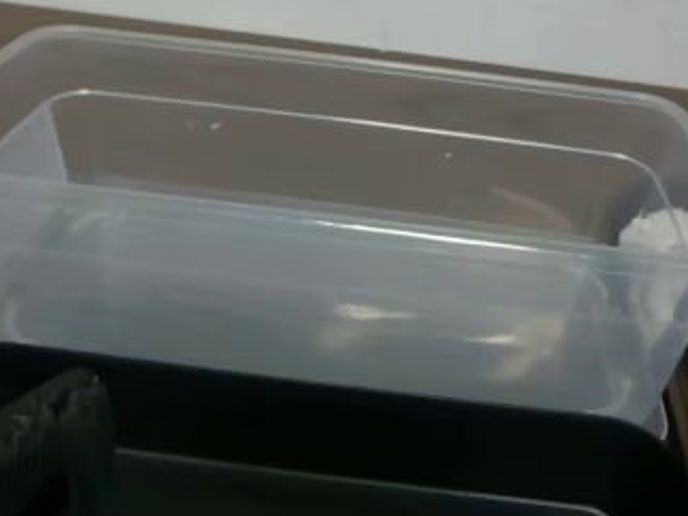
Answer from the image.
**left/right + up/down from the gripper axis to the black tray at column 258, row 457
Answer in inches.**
2.2 left / 5.9 down

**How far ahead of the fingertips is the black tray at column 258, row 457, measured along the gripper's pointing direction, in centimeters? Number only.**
11.8

